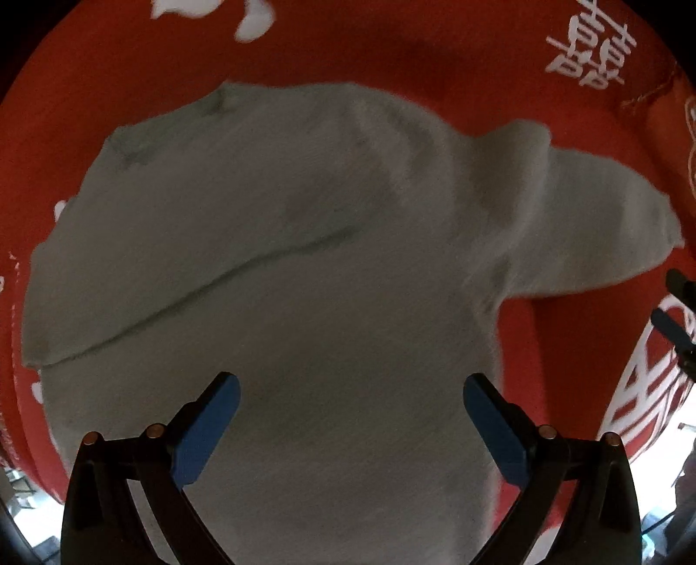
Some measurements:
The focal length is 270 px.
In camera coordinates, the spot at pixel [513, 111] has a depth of 18.3cm.
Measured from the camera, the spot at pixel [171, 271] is 15.7cm away.
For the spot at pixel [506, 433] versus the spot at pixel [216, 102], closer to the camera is the spot at pixel [506, 433].
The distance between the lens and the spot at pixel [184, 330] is 15.1cm.
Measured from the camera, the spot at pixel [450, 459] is 14.0cm away.
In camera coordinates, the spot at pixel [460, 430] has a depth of 14.3cm.
